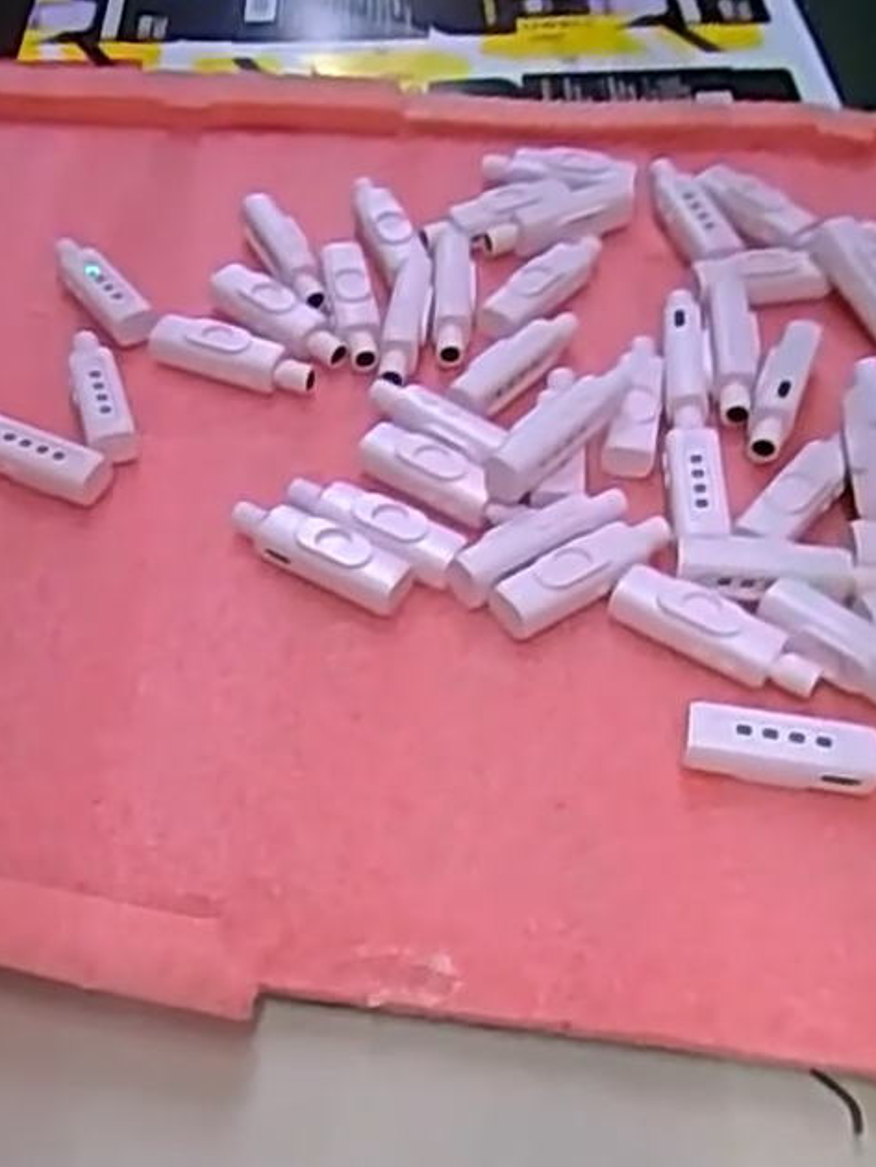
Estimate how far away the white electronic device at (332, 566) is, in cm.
35.4
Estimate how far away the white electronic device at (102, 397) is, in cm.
39.7
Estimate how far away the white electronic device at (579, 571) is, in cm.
34.5
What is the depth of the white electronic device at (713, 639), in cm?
32.8
